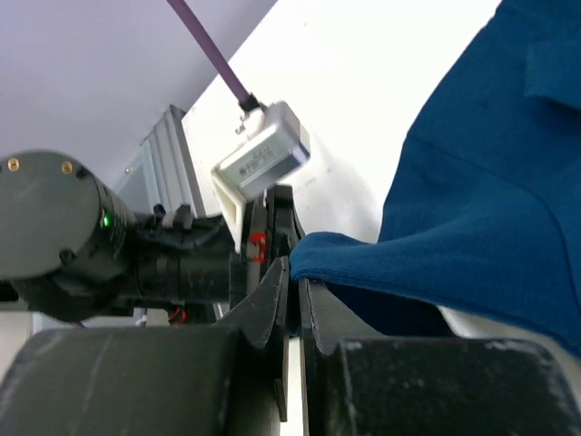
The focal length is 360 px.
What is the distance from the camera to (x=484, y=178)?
23.9 centimetres

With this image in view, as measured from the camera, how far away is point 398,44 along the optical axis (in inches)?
12.68

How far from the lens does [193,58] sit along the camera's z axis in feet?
1.678

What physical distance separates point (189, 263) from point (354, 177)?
16.9 centimetres

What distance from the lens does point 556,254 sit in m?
0.197

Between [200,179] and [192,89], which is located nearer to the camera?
[200,179]

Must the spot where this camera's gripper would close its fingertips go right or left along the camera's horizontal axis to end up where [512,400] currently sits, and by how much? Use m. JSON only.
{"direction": "right", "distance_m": 0.019}

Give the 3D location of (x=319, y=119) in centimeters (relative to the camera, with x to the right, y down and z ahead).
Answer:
(2.2, -10.6, 36.4)

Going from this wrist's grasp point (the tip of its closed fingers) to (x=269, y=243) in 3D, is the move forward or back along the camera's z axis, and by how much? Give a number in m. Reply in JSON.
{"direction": "forward", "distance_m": 0.050}

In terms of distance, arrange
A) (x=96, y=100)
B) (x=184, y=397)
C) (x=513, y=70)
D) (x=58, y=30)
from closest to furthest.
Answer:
1. (x=184, y=397)
2. (x=513, y=70)
3. (x=58, y=30)
4. (x=96, y=100)

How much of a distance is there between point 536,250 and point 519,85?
0.118 m

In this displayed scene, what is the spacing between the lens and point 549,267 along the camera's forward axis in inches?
7.69

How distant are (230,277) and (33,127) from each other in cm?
49.5

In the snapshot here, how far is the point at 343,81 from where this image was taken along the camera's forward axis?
35.4cm

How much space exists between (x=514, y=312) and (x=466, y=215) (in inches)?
2.76

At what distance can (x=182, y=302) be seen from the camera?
223 millimetres

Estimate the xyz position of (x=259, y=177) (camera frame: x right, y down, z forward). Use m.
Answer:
(-0.019, -0.022, 0.174)

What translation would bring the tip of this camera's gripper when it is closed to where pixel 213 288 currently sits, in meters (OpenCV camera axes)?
(-0.049, 0.021, 0.066)

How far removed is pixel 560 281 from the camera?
0.192 m

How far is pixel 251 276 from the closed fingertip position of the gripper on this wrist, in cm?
5.6

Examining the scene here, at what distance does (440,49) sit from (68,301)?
1.057 ft

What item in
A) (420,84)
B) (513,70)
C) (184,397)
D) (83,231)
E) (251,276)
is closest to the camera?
(184,397)

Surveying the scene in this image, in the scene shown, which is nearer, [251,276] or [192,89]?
[251,276]

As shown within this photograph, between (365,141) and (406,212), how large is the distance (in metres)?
0.087

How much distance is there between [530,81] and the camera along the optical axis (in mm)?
233

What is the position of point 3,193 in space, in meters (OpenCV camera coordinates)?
(-0.124, -0.012, 0.148)

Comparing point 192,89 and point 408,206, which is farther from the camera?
point 192,89
